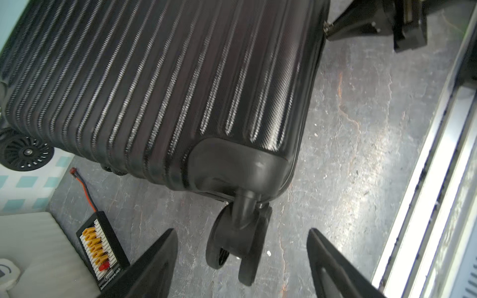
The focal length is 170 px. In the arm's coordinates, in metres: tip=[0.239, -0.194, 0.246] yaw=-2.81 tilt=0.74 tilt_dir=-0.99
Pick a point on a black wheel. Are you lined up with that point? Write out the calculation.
Black wheel: pixel (216, 253)
Going straight down, the gripper lands at: (251, 225)
Offset right in the image ≈ -0.030 m
Offset up in the image ≈ -0.022 m
Image right, in the arm's axes = (cos(yaw), sin(yaw)) = (cos(-2.81), sin(-2.81)) = (-0.946, -0.326)
Image up, in the arm's axes = (-sin(yaw), cos(yaw)) = (0.326, -0.946)
Move = offset right × image right + offset up × image up = -0.030 × (-0.946, -0.326) + (-0.022) × (0.326, -0.946) = (0.021, 0.031) m
Target = tip + move = (0.239, -0.194) + (0.021, 0.031) = (0.260, -0.163) m
Length of the move = √(0.021² + 0.031²) = 0.037 m
Lined up (within 0.02 m)? 0.037 ≥ 0.02, so no
